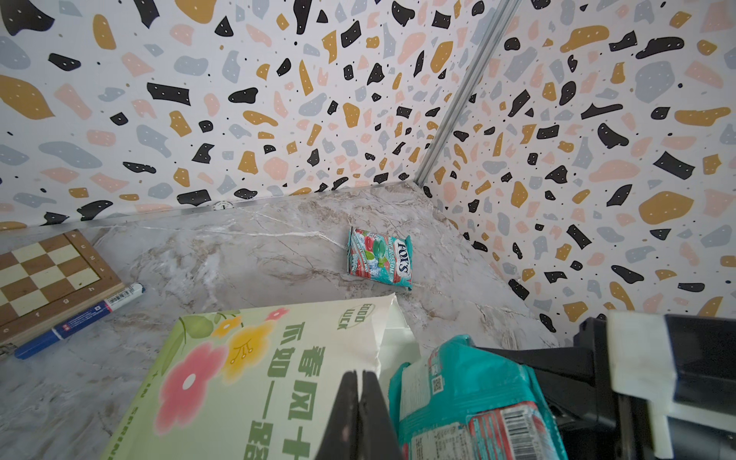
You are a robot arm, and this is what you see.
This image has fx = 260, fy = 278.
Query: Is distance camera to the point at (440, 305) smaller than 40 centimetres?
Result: No
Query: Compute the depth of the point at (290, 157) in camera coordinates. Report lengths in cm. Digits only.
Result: 59.0
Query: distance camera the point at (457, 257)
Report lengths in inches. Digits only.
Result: 26.7
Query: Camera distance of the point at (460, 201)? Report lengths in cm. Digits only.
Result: 80.9
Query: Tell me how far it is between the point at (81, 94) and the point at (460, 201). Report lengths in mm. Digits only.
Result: 828
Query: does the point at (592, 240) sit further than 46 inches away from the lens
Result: No
